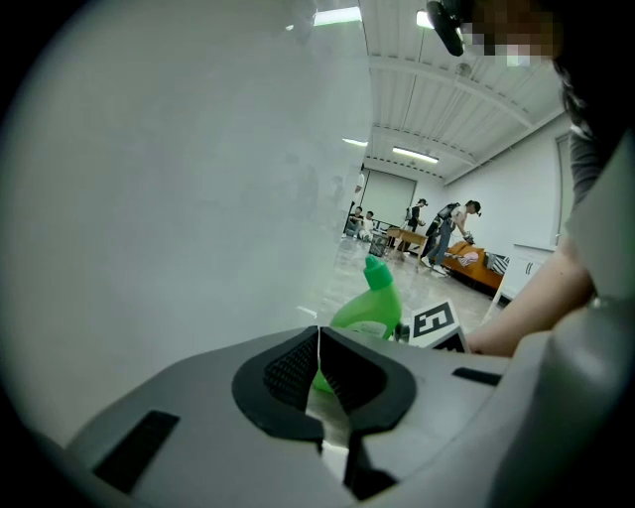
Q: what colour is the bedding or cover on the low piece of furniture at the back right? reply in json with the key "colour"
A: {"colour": "orange"}
Q: What distance is the bottle @ [369, 311] from the camera at? (in millimeters)
A: 172
Q: Give the depth of pixel [396, 338] relative to the camera. (in millimeters)
A: 190
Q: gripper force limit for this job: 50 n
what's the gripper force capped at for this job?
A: the gripper force is capped at 50 n.
Q: Which is closer to the camera if you compare pixel [395, 269] and pixel [382, 279]?
A: pixel [382, 279]
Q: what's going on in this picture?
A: a fisheye view past a gripper's black-tipped jaws shows a green bottle up close, with a bright white room behind it where a few people are standing or sitting around.
Q: Distance of pixel [366, 330] from the lens? (in millimeters)
A: 171
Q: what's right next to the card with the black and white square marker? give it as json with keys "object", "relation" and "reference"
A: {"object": "green bottle", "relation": "next to", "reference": "black and white marker card"}
